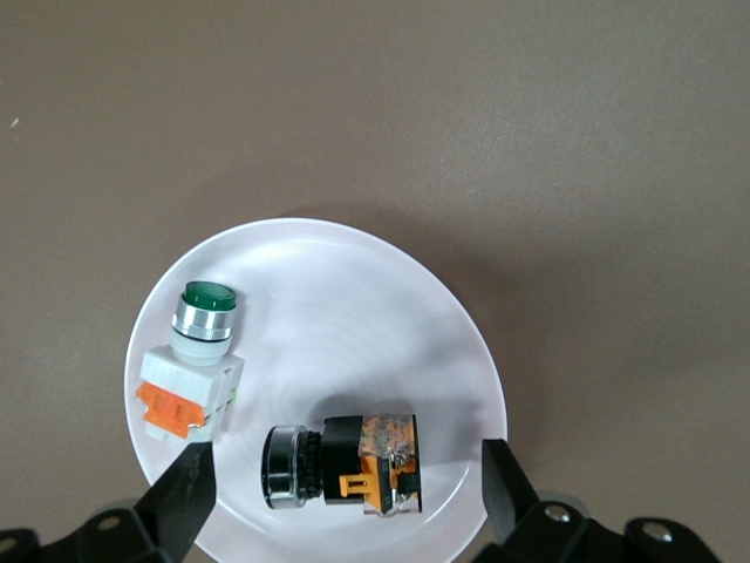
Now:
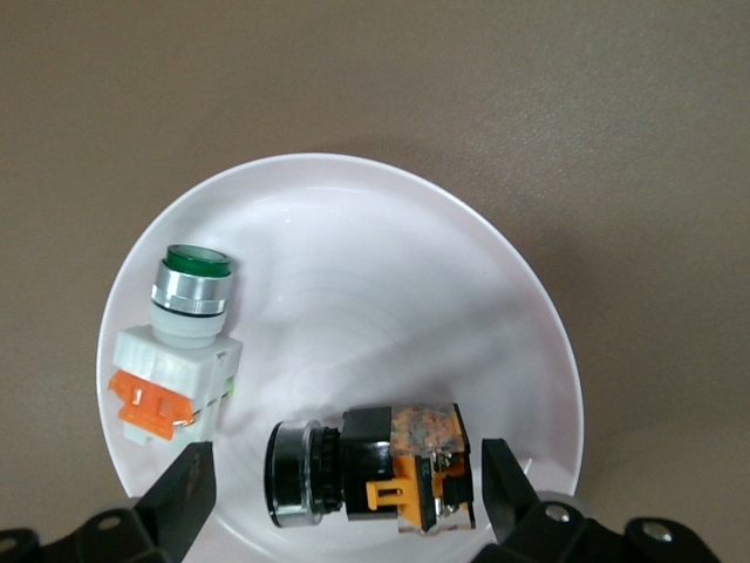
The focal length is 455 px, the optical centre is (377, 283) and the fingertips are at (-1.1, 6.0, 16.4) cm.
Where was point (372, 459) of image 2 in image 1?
[344, 458]
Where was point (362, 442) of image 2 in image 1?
[338, 445]
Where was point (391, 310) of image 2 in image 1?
[365, 338]
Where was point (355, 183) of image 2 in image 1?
[337, 240]
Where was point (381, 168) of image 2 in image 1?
[356, 232]
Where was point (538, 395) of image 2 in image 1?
[475, 411]
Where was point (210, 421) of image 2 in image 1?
[217, 423]
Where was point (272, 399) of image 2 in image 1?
[268, 405]
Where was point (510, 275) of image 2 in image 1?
[455, 317]
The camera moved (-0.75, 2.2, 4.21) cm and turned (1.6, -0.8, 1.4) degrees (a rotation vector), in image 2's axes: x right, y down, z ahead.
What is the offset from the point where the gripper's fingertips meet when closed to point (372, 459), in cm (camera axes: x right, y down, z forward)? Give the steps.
Same point in image 1: (344, 458)
Lens distortion: small
Corrected for the turn = (344, 458) rotated by (-1.6, 0.8, -1.4) degrees = (355, 473)
Shift in x = 355 - 372 = -17 px
Pixels from centre = 355 - 377 = -22 px
Depth = (focal length * move right - pixels from centre * move ahead) / shift = (455 * (-0.75) - (-22) * 4.21) / (-17) = (-341.25 - (-92.62)) / (-17) = -248.63 / (-17) = 14.6 cm
Right of the camera = (x - centre x) * depth / focal length = (372 - 377) * 14.6 / 455 = -0.2 cm
Down from the camera = (y - centre y) * depth / focal length = (459 - 283) * 14.6 / 455 = 5.6 cm
From the fingertips = (right, down, depth) - fingertips = (-0.2, 5.6, 14.6) - (-1.1, 6.0, 16.4) = (0.9, -0.4, -1.8) cm
Between the fingers? yes
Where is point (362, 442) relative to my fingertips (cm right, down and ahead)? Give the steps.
Same point in image 1: (338, 445)
Lens distortion: small
Corrected for the turn = (338, 445) rotated by (-1.6, 0.8, -1.4) degrees = (348, 460)
Shift in y = 460 - 442 = 18 px
Pixels from centre = 460 - 283 = 177 px
Depth = (focal length * move down - pixels from centre * move ahead) / shift = (455 * 2.2 - 177 * 4.21) / 18 = (1001 - 745.17) / 18 = 255.83 / 18 = 14.2 cm
Right of the camera = (x - centre x) * depth / focal length = (362 - 377) * 14.2 / 455 = -0.5 cm
Down from the camera = (y - centre y) * depth / focal length = (442 - 283) * 14.2 / 455 = 5.0 cm
From the fingertips = (right, down, depth) - fingertips = (-0.5, 5.0, 14.2) - (-1.1, 6.0, 16.4) = (0.6, -1.0, -2.2) cm
Between the fingers? maybe
